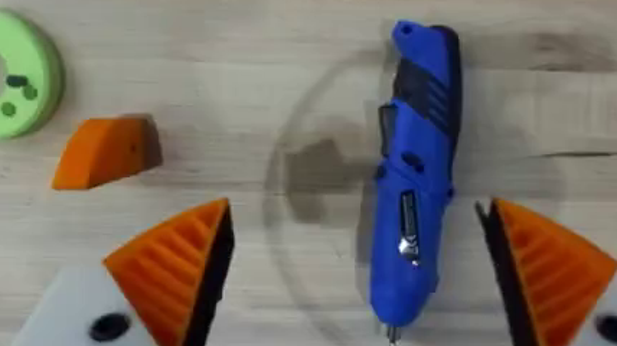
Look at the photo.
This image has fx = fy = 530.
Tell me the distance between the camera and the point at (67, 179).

31 centimetres.

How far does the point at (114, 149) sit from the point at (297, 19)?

15 centimetres.

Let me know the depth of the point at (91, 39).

38 centimetres.

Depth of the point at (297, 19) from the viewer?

37 centimetres.

